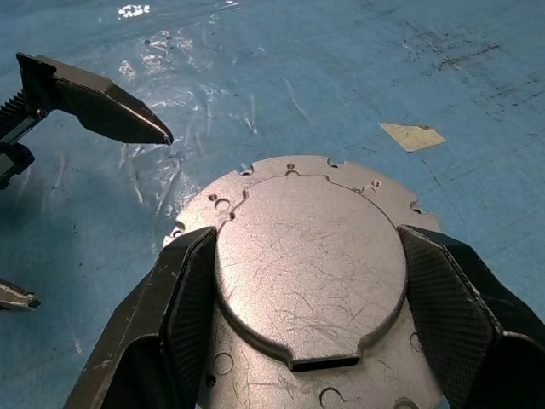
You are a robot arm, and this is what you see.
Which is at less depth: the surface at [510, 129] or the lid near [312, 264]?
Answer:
The lid near [312, 264], I think.
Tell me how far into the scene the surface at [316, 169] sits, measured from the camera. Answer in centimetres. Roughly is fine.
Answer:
Around 12 centimetres.
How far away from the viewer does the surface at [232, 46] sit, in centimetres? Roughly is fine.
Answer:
About 27 centimetres.
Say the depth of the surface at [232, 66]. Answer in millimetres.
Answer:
Depth: 249 millimetres.
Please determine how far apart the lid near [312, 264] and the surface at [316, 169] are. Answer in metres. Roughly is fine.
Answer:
approx 0.04 metres
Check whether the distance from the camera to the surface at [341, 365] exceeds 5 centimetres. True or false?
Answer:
true
